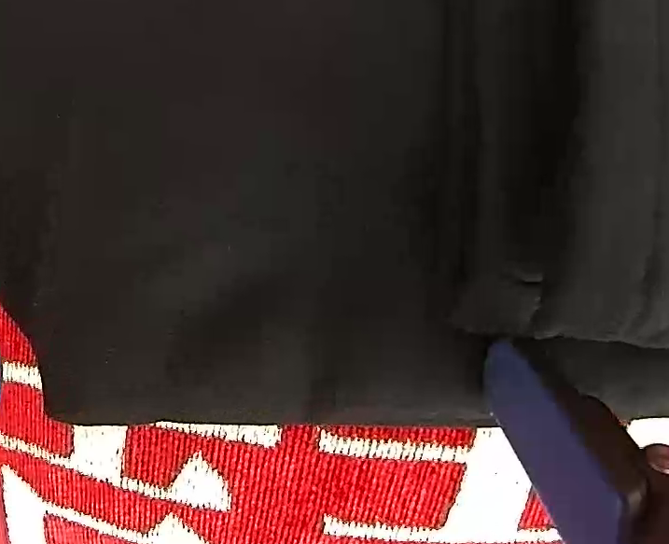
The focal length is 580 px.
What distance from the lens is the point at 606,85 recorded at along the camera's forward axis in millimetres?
85

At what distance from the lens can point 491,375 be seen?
0.114 meters

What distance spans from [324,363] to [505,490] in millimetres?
63

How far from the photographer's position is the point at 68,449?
155 millimetres

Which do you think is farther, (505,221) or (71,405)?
(71,405)

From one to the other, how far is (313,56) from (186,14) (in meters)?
0.031

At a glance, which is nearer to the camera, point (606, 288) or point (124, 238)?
point (606, 288)

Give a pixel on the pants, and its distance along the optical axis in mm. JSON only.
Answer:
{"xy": [224, 2], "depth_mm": 115}

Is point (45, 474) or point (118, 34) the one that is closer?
point (118, 34)

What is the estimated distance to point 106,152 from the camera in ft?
0.414

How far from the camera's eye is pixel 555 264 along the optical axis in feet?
0.310

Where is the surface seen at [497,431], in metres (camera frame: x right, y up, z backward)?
(0.041, -0.040, -0.136)

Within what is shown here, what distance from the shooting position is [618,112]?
0.281ft

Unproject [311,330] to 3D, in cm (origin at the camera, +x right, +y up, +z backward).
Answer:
(-0.5, -1.3, -12.3)

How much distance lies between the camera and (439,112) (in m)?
0.113

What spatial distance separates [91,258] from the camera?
0.424 ft

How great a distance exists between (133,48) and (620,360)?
0.130 m
